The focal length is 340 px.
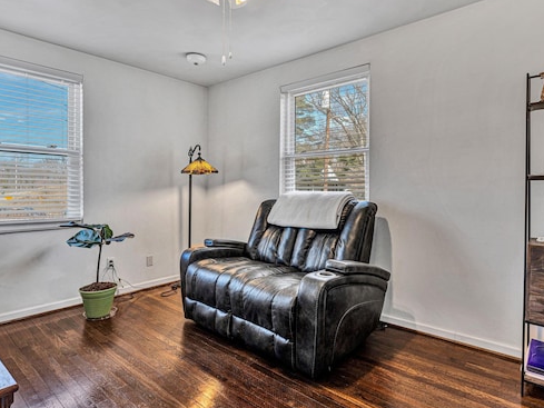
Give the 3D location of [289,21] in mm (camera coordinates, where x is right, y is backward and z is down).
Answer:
(146, -2627, -1444)

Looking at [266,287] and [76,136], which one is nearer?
[266,287]

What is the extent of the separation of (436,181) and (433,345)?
1.19 meters

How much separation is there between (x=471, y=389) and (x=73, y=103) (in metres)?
3.93

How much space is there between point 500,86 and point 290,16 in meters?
1.59

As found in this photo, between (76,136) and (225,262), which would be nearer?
(225,262)

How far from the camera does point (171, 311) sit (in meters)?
3.21

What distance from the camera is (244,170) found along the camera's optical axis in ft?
13.1

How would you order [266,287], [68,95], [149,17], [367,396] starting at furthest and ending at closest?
[68,95] → [149,17] → [266,287] → [367,396]

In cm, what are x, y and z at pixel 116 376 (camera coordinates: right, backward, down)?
(-91, -214, 102)

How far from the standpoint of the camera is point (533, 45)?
2024 millimetres

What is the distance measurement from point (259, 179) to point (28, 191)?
2109 mm

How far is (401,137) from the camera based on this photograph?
2658 mm

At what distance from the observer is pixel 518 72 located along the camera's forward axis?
2.08 metres

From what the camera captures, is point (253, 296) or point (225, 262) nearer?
point (253, 296)

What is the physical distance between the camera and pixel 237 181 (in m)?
4.07

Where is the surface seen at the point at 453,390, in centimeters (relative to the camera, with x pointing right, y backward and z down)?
(101, -184, 104)

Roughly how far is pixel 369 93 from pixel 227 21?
1310 millimetres

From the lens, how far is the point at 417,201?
8.44 ft

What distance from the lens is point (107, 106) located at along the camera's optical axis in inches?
141

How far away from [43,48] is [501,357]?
443cm

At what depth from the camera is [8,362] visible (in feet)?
7.74

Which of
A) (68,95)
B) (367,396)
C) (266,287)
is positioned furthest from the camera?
(68,95)
